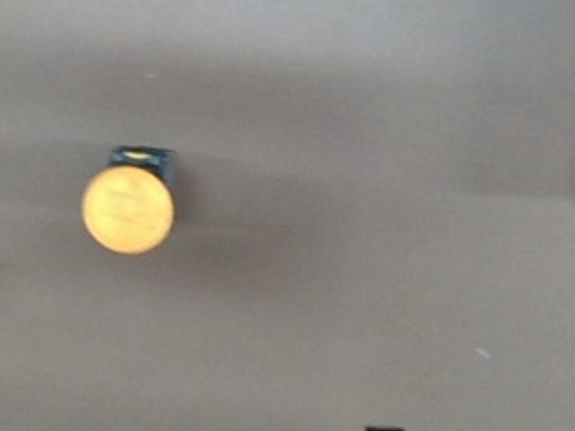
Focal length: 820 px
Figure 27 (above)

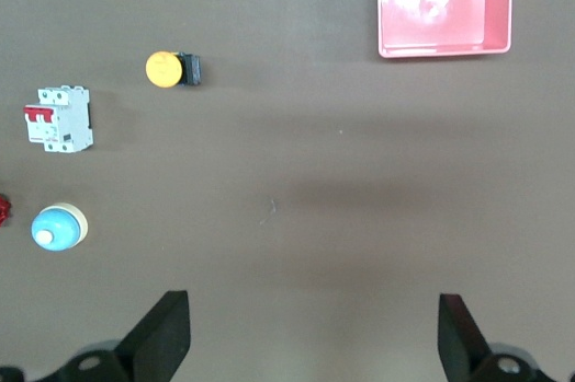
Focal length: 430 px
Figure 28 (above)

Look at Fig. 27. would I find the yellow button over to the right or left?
left
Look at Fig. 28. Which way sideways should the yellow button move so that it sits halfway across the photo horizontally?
right
